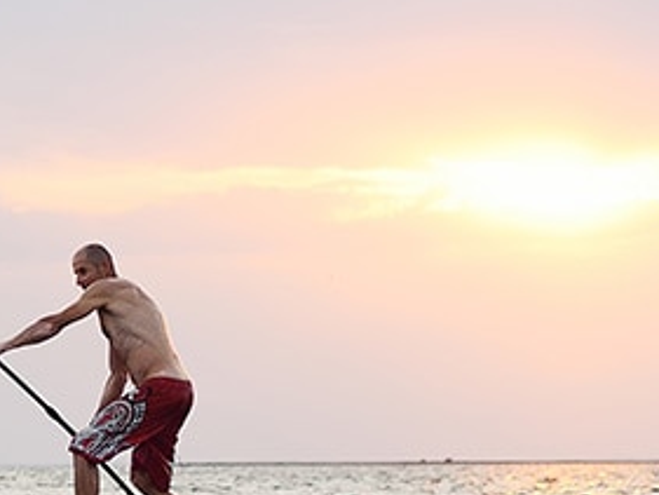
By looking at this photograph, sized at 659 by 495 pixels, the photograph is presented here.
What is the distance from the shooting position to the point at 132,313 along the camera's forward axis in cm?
1342

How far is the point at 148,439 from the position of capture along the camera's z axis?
13.4 metres

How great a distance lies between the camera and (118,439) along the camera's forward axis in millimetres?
13390

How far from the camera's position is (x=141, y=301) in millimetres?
13452

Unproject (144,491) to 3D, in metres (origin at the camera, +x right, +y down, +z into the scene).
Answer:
(-1.26, 1.66, 13.45)

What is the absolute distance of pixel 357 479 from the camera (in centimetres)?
7767

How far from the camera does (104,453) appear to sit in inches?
524

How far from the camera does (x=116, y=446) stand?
43.9 feet

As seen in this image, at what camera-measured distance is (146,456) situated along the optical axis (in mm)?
13495

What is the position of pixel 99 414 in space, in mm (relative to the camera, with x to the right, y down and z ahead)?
(-1566, 1136, 13476)

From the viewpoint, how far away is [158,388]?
530 inches

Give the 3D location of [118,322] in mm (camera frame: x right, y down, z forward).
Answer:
(-1432, 510, 13426)
